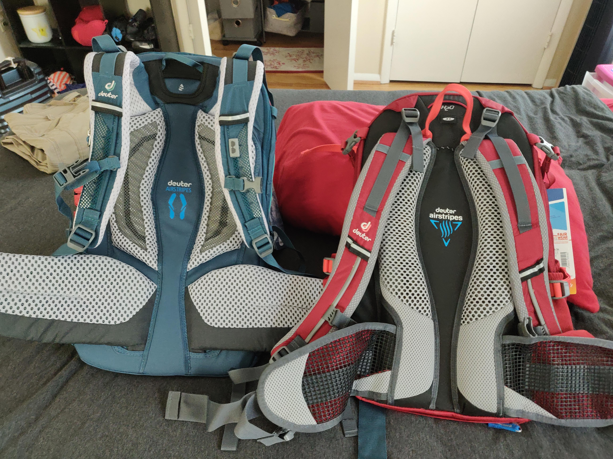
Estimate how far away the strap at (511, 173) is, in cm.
68.0
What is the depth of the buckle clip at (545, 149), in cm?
71.2
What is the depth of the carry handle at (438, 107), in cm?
70.8
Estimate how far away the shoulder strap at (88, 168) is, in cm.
65.2
